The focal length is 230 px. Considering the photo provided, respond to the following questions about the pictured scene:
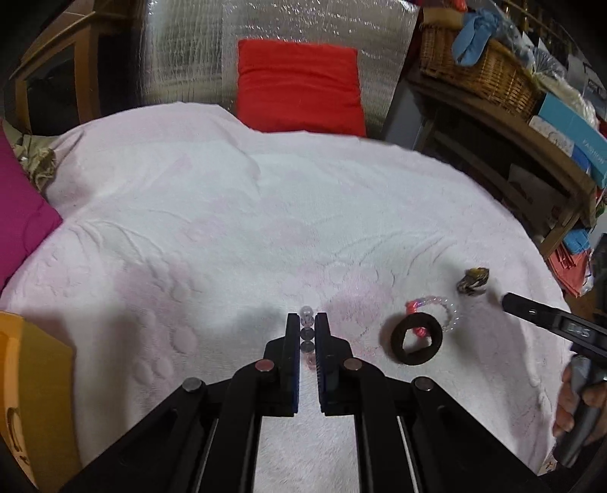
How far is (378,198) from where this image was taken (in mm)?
313

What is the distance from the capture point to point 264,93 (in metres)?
0.525

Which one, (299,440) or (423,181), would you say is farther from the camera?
(423,181)

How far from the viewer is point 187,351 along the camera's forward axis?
0.150 metres

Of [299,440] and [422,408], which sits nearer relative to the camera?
[422,408]

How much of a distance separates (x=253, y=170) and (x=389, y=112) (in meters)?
0.850

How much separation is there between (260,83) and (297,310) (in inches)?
25.84

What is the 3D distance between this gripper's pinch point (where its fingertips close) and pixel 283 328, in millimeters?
51

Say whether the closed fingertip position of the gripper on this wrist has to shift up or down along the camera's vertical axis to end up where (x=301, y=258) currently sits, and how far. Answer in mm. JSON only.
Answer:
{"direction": "up", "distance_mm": 37}

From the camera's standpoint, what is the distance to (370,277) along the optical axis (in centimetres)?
21.3

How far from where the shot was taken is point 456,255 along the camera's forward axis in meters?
0.258

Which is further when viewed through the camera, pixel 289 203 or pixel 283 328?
pixel 289 203

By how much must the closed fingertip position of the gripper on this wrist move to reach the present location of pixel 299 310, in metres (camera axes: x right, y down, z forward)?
(-0.003, 0.006, 0.054)

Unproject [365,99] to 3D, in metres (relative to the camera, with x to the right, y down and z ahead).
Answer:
(0.245, -0.633, 0.732)

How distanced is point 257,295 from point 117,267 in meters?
0.150

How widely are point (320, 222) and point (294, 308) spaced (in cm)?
11.2

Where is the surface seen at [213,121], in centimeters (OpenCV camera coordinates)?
(-16.9, -26.2, 35.9)

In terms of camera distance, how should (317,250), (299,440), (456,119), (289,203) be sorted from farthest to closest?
1. (456,119)
2. (289,203)
3. (317,250)
4. (299,440)

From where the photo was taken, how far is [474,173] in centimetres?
71.0

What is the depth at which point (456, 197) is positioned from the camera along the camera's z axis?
1.269ft

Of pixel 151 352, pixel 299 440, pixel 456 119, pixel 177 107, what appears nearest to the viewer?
pixel 299 440

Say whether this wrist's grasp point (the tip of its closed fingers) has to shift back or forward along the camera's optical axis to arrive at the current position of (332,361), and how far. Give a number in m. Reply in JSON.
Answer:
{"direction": "back", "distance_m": 0.053}

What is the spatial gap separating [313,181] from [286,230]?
0.388ft

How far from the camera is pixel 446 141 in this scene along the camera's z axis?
799 millimetres

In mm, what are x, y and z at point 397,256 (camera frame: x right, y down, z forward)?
(101, -4, 236)

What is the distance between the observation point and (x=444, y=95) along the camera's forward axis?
0.545m

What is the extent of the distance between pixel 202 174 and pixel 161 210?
3.59 inches
